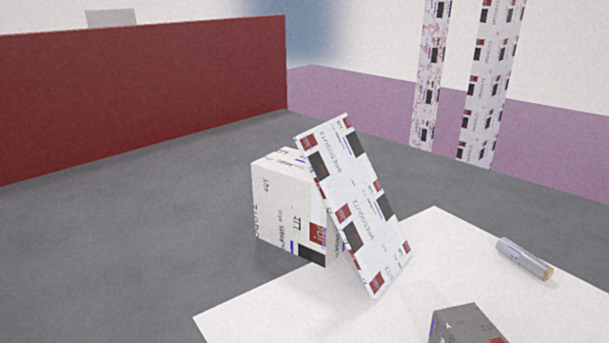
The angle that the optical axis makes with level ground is 25°.
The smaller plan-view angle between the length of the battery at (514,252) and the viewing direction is 24°.
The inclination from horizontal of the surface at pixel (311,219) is 90°.
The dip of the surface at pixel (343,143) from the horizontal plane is 57°.
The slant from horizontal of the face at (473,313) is 0°.
